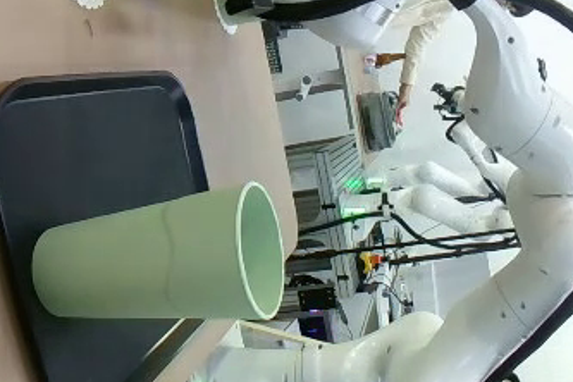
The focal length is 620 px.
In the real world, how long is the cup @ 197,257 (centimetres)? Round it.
End to end, the cup @ 197,257 spans about 17cm.
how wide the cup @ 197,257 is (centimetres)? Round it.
The true width of the cup @ 197,257 is 7cm.
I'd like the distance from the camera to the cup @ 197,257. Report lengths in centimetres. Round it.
As far as I can tell, the cup @ 197,257 is 35cm from the camera.
